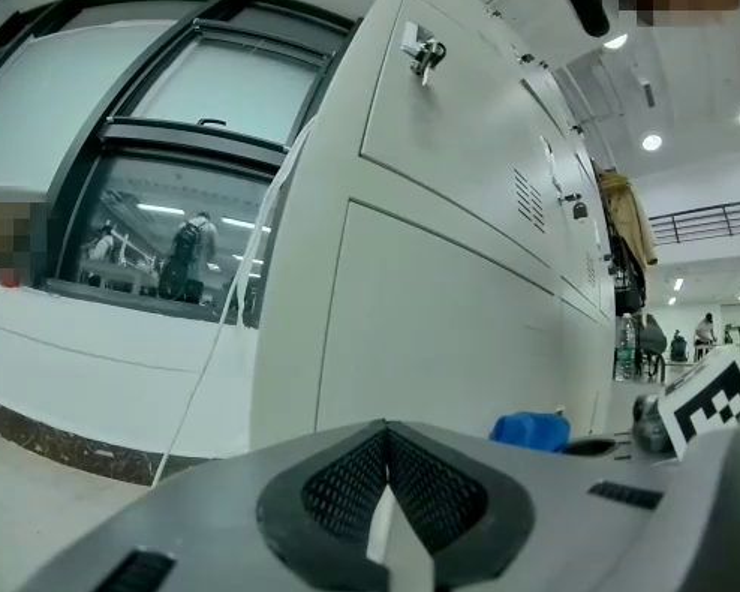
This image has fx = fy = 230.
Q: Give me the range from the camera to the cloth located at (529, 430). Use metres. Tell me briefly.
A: About 0.128 metres from the camera.
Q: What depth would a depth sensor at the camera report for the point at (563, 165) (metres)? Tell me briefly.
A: Looks like 0.338 metres.
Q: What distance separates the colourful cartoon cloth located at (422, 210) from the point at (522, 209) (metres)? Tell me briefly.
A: I can't find the colourful cartoon cloth in this picture.
